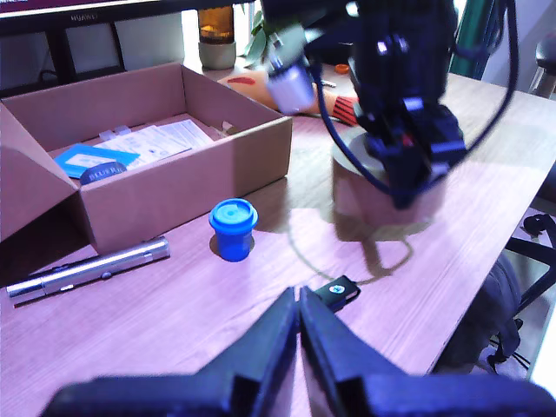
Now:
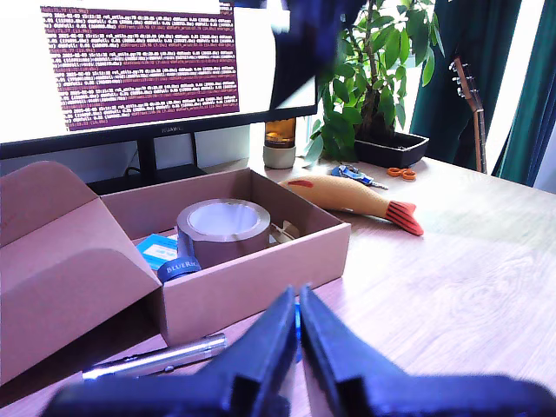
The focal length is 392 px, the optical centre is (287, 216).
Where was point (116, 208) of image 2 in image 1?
[23, 114]
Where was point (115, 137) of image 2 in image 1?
[13, 28]
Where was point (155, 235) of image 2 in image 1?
[78, 145]
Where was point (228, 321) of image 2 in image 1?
[168, 225]
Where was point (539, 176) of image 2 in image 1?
[487, 76]
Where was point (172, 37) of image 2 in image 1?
out of view
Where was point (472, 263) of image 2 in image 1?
hidden
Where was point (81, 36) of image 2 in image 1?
out of view
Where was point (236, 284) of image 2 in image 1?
[169, 186]
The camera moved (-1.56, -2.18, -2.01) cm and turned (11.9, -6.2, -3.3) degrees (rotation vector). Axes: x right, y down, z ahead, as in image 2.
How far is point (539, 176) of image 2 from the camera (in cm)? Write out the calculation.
Match in image 1: (487, 76)
Lens distortion: small
Without the rotation = (487, 76) rotated by (-11.9, 6.2, 3.3) degrees = (538, 170)
Shift in y = 170 − 176 = -6 px, too small to triangulate
Depth by eye ≈ 151.6 cm
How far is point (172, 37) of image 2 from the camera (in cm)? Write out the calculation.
Match in image 1: out of view, so can't triangulate
Depth by eye ≈ 49.8 cm
